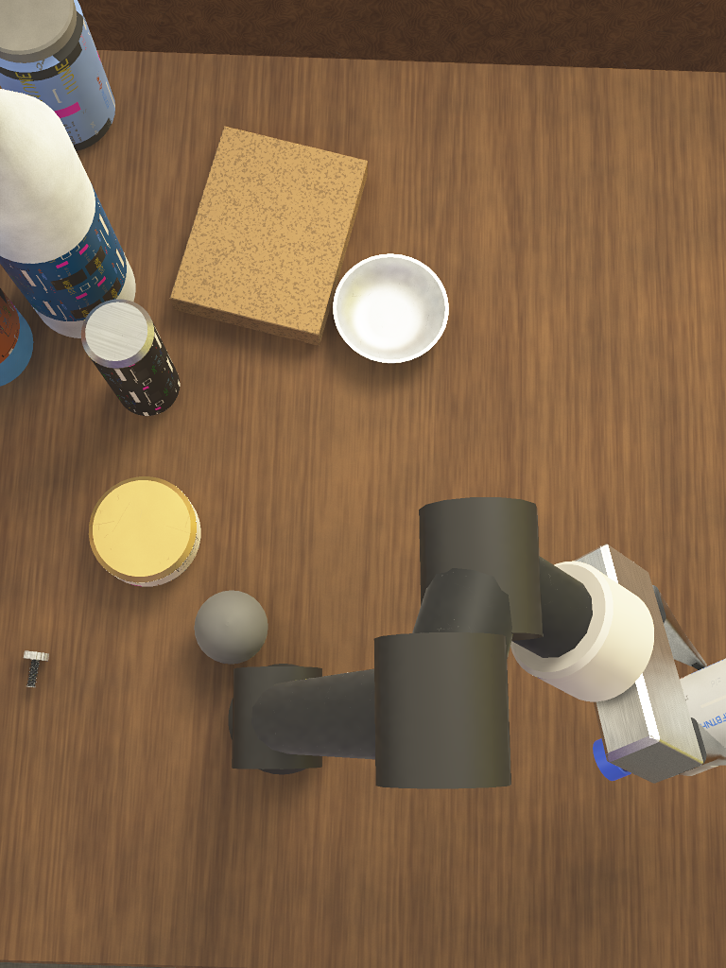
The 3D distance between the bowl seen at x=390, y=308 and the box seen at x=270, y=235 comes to 11.8 centimetres.
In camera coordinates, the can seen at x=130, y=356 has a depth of 79.8 centimetres.
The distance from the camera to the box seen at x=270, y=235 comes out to 93.4 centimetres.
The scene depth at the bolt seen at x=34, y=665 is 87.0 centimetres.
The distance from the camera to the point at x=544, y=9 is 135.5 centimetres.
